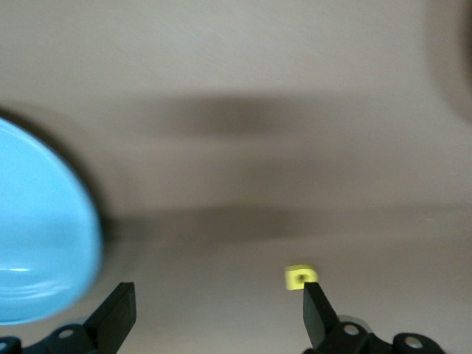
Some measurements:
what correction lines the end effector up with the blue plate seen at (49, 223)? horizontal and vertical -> Roughly 15.3 cm to the left and 1.8 cm up.
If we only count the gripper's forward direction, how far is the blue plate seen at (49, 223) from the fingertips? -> The blue plate seen at (49, 223): 8.3 cm.
